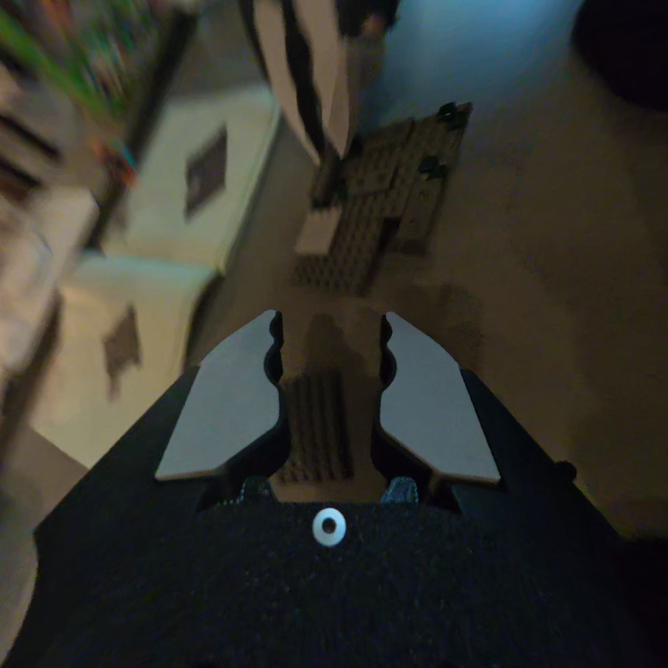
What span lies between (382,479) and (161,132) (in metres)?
0.434

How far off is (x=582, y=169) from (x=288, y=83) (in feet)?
0.618

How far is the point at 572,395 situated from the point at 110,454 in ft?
0.606

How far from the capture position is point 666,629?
0.324 feet

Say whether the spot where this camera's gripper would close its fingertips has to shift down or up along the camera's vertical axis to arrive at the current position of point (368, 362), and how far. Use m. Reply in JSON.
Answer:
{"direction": "down", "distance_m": 0.027}

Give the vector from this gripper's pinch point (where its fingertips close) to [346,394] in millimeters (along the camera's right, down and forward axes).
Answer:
(9, 48, 35)

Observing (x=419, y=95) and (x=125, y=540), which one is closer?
(x=125, y=540)

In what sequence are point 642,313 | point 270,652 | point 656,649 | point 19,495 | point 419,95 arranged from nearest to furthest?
point 270,652
point 656,649
point 642,313
point 419,95
point 19,495

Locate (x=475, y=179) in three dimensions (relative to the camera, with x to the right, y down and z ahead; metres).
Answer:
(0.093, -0.102, 0.185)

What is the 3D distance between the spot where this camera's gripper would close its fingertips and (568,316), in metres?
0.125

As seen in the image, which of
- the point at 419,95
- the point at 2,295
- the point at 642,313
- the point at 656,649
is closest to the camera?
the point at 656,649

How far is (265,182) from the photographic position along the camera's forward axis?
0.830ft

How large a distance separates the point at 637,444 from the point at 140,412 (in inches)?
12.47

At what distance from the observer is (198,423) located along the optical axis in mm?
72

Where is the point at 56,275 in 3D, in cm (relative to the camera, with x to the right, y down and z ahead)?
(-33.0, -7.0, 33.3)

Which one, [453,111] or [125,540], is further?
[453,111]

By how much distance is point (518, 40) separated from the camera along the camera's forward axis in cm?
19.9

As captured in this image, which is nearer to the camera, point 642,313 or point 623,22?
point 642,313

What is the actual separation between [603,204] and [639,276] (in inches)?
1.76

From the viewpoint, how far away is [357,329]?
18.8 centimetres

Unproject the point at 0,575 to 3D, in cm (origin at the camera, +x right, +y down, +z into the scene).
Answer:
(-29.1, 21.1, 24.5)

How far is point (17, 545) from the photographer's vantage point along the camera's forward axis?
0.247 metres

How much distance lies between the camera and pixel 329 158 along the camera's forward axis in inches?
7.84

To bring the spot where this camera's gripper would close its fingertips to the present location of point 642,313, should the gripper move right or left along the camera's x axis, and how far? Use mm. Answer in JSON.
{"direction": "right", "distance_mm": 152}

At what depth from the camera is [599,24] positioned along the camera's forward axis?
16.9 centimetres

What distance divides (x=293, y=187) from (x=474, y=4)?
0.651 feet

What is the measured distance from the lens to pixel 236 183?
0.858ft
